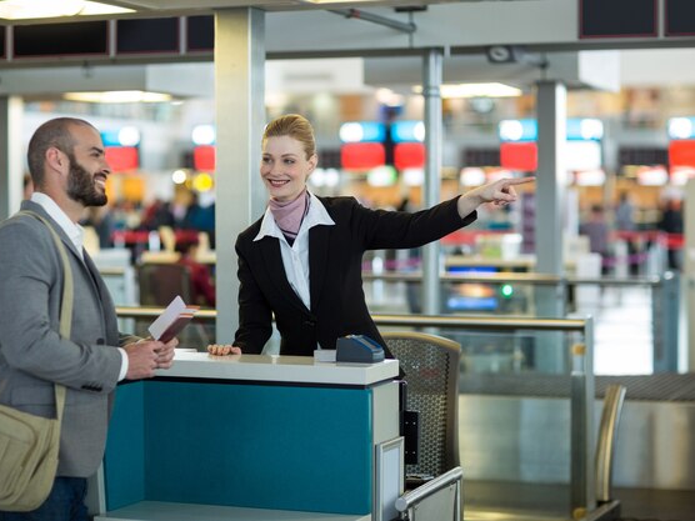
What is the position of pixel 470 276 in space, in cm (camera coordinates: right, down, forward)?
(110, 14, 1245)

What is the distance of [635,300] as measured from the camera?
39.8ft

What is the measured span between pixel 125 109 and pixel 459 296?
25.7 metres

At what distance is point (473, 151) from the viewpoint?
114 ft

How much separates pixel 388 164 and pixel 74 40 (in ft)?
71.2

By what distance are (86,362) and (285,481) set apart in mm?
885

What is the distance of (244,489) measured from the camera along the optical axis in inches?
165

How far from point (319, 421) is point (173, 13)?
2470mm

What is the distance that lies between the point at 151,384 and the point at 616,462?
208 inches

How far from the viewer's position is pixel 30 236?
138 inches

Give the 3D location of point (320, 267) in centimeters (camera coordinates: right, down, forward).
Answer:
(-9, 3, 469)

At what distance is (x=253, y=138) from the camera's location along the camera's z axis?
6.43 m

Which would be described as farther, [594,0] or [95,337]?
[594,0]

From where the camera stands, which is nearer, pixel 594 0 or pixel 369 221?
pixel 369 221

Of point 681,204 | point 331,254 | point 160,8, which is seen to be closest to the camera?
point 331,254

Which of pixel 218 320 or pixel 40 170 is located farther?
pixel 218 320

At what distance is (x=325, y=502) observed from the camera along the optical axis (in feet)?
13.4

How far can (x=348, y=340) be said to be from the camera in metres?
4.07

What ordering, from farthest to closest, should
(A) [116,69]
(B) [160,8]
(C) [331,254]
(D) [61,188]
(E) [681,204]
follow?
(E) [681,204] > (A) [116,69] > (B) [160,8] > (C) [331,254] > (D) [61,188]

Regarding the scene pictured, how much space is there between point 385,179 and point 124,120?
1030cm

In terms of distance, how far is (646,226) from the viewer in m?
38.2

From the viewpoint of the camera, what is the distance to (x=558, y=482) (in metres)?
8.46

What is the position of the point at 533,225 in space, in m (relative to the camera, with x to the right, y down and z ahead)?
(3.03, -0.57, 22.83)
